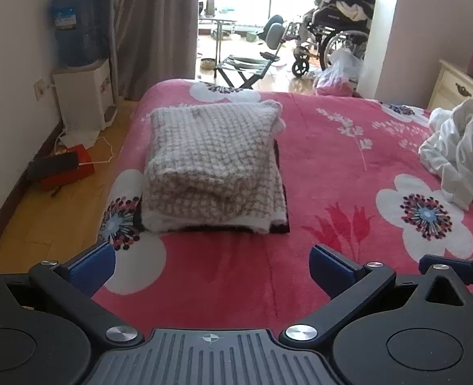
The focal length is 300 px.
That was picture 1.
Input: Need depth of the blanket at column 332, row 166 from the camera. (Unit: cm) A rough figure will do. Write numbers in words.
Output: fifty-nine centimetres
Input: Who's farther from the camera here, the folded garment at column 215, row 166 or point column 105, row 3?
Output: point column 105, row 3
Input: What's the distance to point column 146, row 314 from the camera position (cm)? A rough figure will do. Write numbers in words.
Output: thirty-four centimetres
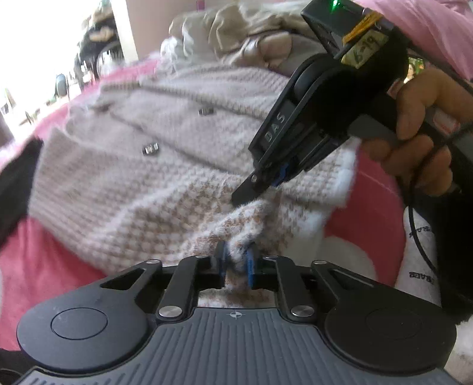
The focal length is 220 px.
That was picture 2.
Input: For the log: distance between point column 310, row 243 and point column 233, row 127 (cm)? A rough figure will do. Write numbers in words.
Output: twenty centimetres
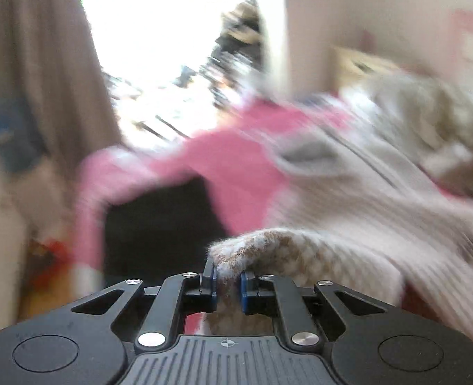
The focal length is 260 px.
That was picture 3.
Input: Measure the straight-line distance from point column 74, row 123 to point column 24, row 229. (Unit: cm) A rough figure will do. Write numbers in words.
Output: sixty-four centimetres
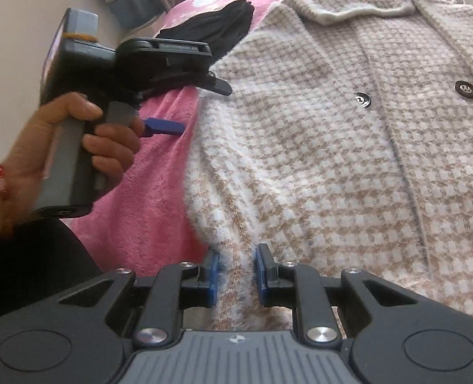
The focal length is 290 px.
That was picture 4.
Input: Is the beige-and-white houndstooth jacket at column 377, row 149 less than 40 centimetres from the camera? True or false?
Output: true
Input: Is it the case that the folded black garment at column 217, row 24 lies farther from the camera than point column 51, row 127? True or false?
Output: true
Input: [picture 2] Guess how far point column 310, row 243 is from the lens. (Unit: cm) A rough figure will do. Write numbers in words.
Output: nineteen centimetres
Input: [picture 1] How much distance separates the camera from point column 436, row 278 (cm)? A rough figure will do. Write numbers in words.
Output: eight centimetres
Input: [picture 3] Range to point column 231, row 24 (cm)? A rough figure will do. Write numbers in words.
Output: one hundred seventy-one centimetres
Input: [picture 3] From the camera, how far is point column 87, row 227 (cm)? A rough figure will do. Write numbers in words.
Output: forty-seven centimetres
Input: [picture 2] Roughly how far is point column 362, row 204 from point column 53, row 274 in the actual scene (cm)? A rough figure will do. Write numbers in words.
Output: thirty-eight centimetres
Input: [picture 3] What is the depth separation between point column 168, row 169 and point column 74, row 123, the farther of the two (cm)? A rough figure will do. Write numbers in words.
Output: sixty-one centimetres
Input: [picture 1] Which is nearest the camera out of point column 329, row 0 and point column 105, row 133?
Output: point column 105, row 133
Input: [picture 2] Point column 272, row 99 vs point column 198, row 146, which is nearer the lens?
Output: point column 198, row 146
